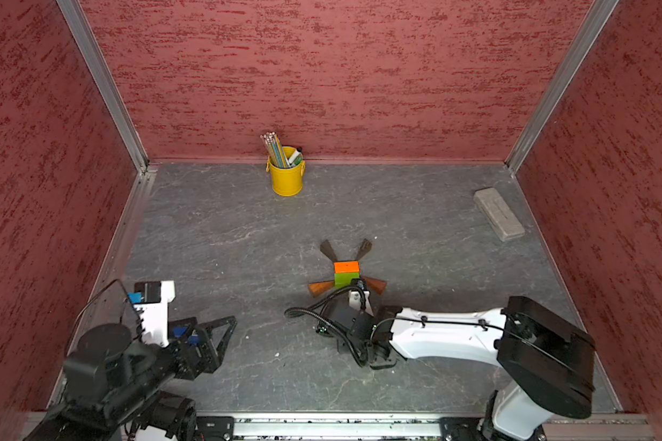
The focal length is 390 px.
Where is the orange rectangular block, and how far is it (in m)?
(340, 266), 0.970 m
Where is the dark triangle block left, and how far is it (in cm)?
(326, 247), 101.3 cm
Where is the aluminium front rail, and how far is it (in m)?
(257, 439), 0.765 m
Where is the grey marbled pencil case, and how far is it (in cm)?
(494, 208), 108.6 cm
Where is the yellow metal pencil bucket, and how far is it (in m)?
(287, 182), 1.119 m
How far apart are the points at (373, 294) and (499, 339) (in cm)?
49.0
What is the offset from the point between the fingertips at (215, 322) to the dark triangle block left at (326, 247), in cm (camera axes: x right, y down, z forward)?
19.7, -7.7, 37.6
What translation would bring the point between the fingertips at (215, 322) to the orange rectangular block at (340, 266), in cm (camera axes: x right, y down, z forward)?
23.0, -3.3, 33.2
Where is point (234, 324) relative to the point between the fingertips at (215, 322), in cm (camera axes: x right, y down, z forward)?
3.8, -0.6, -3.2
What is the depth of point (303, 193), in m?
1.156
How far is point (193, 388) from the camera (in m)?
0.817
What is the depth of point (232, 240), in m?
1.047
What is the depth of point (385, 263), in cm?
101.2
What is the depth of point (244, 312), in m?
0.923
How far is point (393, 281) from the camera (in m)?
0.980
